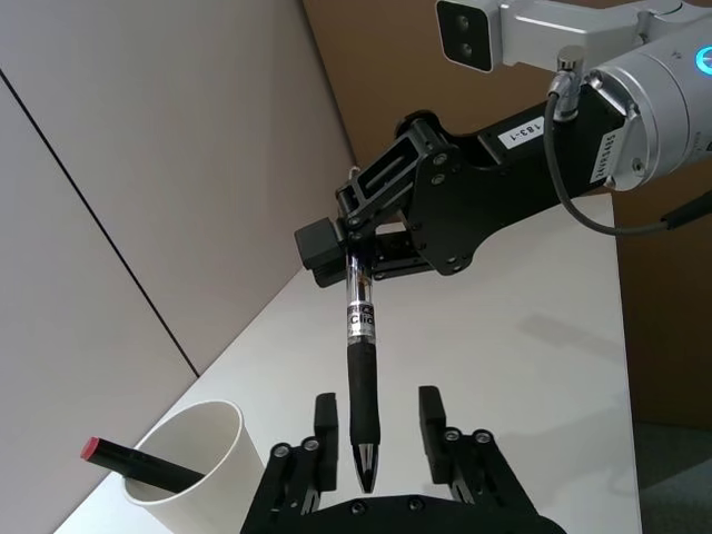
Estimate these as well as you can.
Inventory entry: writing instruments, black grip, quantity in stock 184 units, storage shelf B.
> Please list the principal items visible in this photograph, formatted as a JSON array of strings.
["robot arm", "black grippers", "pen with a black grip", "white cup", "black marker with a reddish-pink end", "white table", "cable"]
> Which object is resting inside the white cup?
A black marker with a reddish-pink end
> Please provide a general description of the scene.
A robot arm with a black gripper holds a pen with a black grip, its tip pointing downward, above a white table. The jaws of a second gripper are visible at the bottom edge, on either side of the pen's tip. To the left stands a white cup containing a black marker with a reddish-pink end.
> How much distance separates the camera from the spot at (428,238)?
204 millimetres.
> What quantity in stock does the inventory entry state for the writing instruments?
184 units
